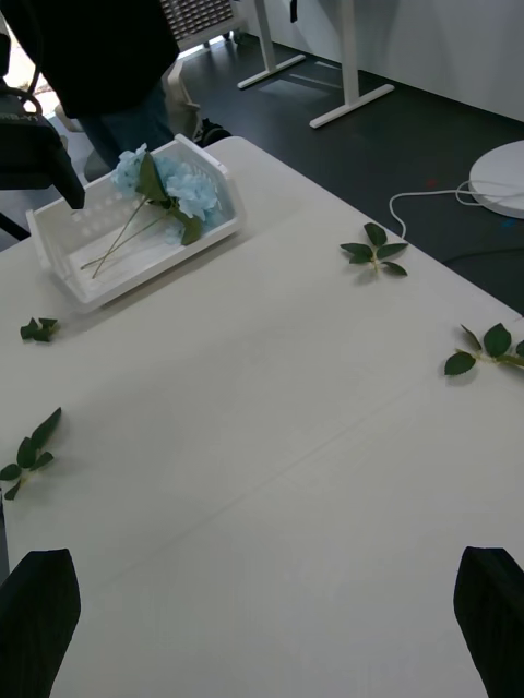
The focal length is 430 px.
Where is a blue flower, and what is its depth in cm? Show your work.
Location: (126, 176)
Edge pixels: (117, 167), (139, 171)
Size in pixels = sqrt((139 - 117)^2 + (171 - 167)^2) = 22 px
Real size ≈ 4.1 cm
Distance = focal length * real size / size in pixels = 430 * 4.1 / 22 = 80.1 cm
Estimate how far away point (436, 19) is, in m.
2.12
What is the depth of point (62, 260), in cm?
86.0
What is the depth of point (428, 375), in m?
0.55
